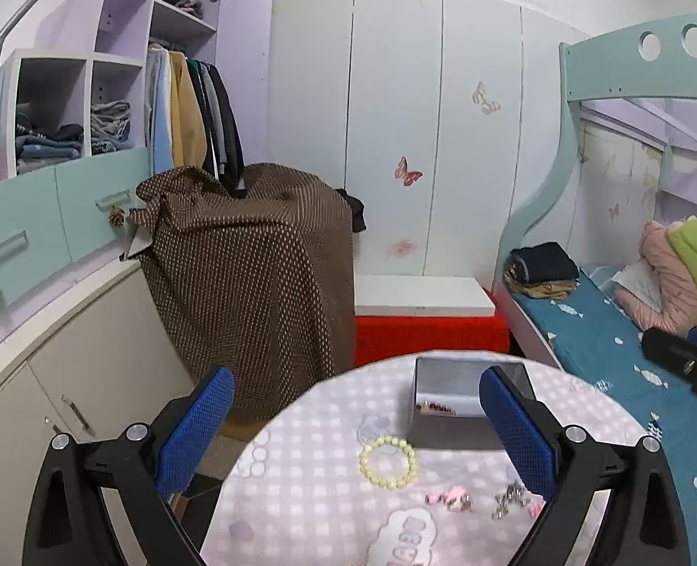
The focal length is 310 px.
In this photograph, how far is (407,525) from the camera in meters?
0.229

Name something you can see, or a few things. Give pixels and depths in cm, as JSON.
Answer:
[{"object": "round table", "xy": [306, 502], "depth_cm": 25.6}, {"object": "bed", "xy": [610, 340], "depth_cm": 87.4}, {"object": "metal box", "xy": [458, 395], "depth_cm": 38.5}]

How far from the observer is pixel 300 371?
76.3cm

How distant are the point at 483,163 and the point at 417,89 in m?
0.444

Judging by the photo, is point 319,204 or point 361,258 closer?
point 319,204

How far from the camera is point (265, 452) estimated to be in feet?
1.021

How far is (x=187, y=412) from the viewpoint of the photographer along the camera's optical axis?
0.255ft

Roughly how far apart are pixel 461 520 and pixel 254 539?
201 millimetres

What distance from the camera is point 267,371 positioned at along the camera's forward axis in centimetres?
79.0

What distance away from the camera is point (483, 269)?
57.49 inches

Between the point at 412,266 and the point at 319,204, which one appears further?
the point at 412,266

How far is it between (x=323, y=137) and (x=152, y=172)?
74.5 cm

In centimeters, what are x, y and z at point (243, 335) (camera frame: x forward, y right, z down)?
(77.7, -27.6, 13.6)

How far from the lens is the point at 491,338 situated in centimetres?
121.9

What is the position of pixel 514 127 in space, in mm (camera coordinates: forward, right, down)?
(1151, 757, -711)

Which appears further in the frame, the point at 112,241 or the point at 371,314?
the point at 371,314

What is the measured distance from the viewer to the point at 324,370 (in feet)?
2.510

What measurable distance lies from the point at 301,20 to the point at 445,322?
4.812ft
